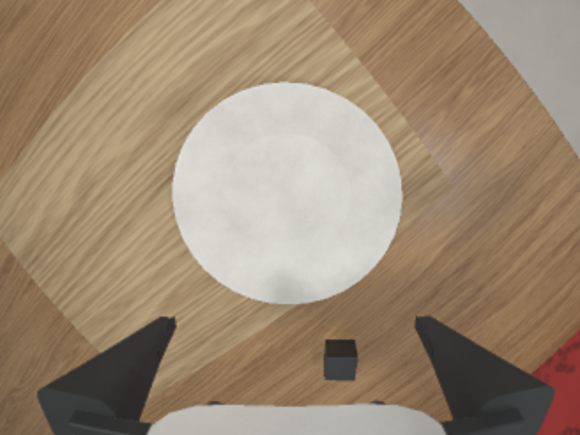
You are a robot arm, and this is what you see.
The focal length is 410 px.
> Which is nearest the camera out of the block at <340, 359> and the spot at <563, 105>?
The block at <340, 359> is the nearer one.
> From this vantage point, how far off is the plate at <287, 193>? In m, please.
That's 0.329 m.
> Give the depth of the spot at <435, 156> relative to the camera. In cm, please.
31.8 cm or so.
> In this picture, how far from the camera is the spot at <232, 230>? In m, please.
I'd say 0.340 m.
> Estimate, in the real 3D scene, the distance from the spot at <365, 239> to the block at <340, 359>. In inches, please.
4.4 in
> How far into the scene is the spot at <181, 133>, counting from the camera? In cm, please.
I'd say 32.1 cm.
